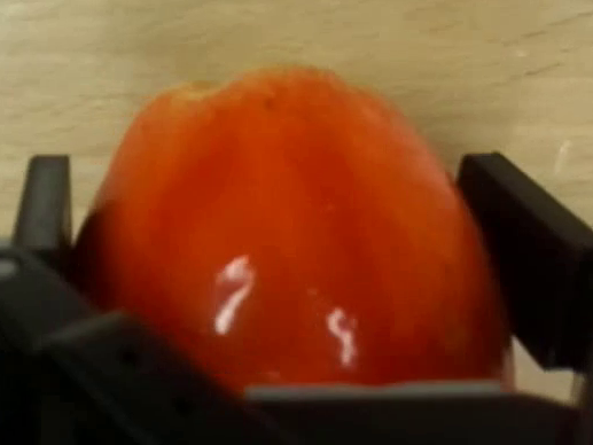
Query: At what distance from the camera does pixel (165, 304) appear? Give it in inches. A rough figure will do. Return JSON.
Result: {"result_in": 5}
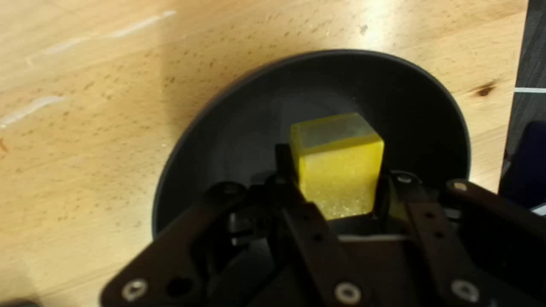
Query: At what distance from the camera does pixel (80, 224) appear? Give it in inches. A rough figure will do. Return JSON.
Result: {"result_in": 8}
